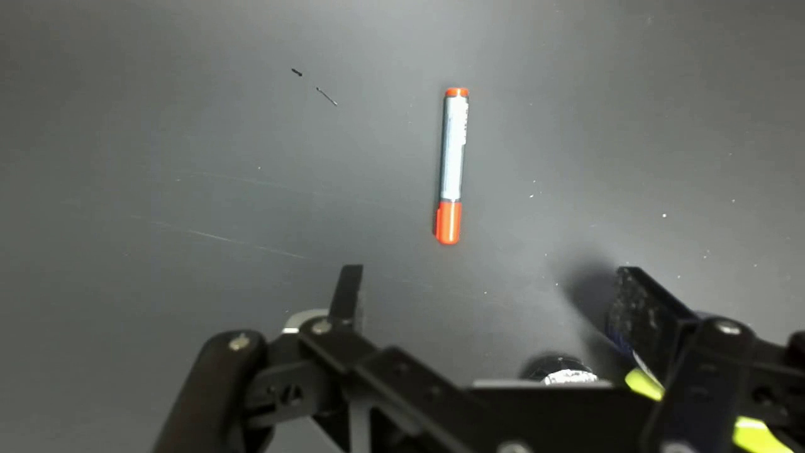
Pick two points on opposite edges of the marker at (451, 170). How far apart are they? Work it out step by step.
Physical span: about 13.2 cm
Edge pixels: (446, 243), (457, 88)
Span in the image = sqrt((457 - 446)^2 + (243 - 88)^2) = 155 px
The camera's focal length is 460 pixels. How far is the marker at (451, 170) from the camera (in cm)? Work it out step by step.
Depth = focal length * physical span / span in the image = 460 * 13.2 / 155 = 39.2 cm
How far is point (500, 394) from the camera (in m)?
0.10
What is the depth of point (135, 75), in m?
0.39
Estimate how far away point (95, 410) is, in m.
0.45
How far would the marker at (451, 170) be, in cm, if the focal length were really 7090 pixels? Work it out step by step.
Depth = focal length * physical span / span in the image = 7090 * 13.2 / 155 = 603.8 cm
